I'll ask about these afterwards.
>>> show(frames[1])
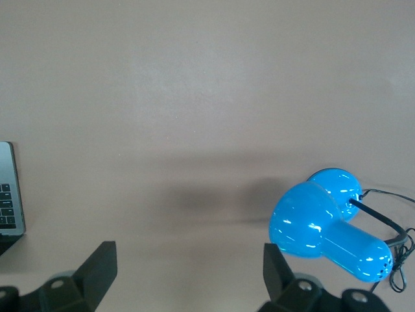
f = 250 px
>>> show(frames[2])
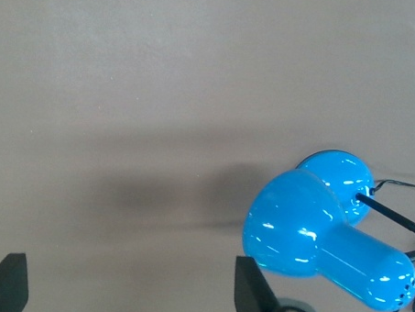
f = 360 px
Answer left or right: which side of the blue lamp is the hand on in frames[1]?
left
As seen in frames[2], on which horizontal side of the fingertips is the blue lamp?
right
